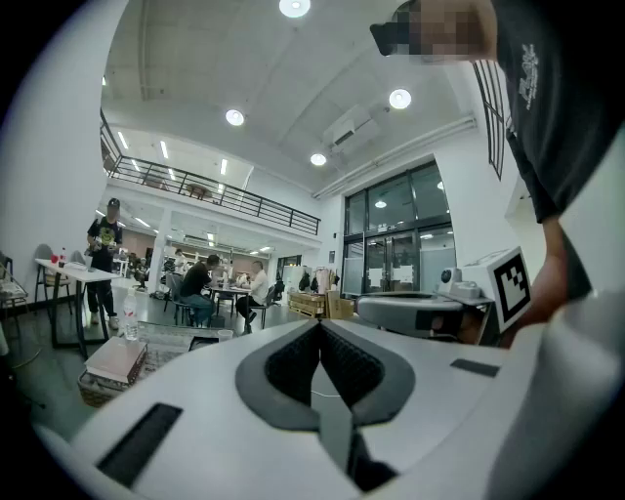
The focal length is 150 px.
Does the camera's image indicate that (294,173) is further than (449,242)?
Yes

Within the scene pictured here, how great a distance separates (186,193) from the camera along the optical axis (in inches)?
141.28

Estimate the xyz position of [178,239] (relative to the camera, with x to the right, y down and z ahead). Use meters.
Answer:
(-3.693, -0.271, 3.145)

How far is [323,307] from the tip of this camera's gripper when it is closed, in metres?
4.024

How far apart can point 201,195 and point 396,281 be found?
628.8 centimetres

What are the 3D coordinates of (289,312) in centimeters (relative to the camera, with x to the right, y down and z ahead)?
(-75.2, 185.7, 415.9)

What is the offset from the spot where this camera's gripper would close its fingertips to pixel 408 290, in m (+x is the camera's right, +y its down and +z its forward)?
(2.354, 0.977, 3.176)

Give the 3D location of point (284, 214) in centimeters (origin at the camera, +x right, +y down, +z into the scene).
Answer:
(-110.3, -129.6, 524.5)

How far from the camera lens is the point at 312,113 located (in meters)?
3.411

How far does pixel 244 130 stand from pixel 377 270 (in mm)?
6217

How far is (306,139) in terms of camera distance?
433.7 cm

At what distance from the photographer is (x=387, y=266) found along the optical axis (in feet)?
12.738

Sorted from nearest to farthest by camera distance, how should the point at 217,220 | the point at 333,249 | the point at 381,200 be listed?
the point at 217,220 < the point at 381,200 < the point at 333,249

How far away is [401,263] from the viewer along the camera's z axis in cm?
357.2

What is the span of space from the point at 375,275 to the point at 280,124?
219.00 inches

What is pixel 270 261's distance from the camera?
728.9cm

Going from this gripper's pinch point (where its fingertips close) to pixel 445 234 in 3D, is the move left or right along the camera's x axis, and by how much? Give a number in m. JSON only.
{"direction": "right", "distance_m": 3.175}

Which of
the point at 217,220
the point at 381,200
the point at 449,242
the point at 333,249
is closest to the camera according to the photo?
the point at 449,242

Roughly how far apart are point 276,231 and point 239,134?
11.999 ft

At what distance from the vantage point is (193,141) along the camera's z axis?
3208 millimetres

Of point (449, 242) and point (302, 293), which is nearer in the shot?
point (449, 242)

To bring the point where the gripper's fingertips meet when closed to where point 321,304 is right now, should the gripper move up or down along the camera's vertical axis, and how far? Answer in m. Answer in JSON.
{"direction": "down", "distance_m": 1.411}

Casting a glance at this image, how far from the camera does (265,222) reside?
4488 millimetres

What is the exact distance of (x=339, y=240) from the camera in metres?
5.223

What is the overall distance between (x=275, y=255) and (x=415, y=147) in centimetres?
717.2

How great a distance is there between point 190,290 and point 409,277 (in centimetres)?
450.1

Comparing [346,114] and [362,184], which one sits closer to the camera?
[346,114]
